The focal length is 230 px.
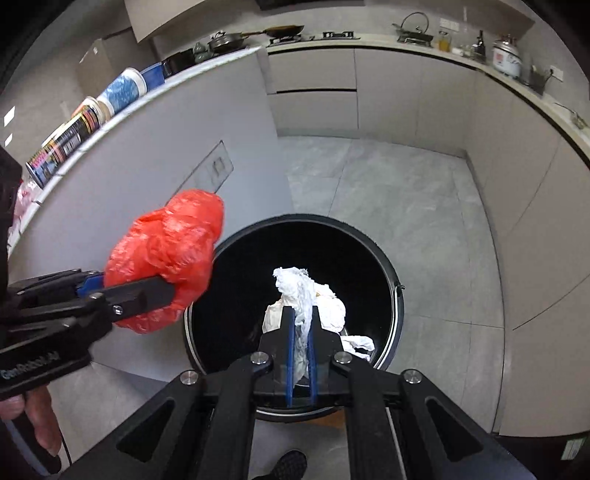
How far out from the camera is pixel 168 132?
0.257 m

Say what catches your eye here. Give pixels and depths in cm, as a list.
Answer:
- grey tile floor (424, 207): 112.9 cm
- white counter (155, 92): 21.8 cm
- round black bin (391, 295): 21.4 cm

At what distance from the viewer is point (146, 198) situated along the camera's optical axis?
0.869 feet

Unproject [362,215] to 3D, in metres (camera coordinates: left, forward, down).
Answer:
(-0.351, 1.164, -0.207)

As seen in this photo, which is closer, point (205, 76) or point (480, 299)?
point (205, 76)

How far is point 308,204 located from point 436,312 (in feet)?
2.874

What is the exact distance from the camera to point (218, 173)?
1.359ft

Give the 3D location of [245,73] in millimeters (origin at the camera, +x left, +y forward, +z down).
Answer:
(111, 368, -392)

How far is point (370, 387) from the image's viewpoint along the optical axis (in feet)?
0.211

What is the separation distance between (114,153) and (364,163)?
149.5 centimetres

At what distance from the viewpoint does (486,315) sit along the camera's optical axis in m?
0.741

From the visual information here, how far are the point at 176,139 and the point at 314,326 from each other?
0.335m

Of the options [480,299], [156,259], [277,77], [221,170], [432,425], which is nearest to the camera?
[432,425]

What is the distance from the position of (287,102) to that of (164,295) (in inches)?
72.38

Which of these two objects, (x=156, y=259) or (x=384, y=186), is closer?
(x=156, y=259)

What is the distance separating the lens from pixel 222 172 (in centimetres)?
42.5

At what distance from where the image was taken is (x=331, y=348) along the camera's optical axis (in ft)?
0.298

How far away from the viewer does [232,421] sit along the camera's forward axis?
0.050 metres
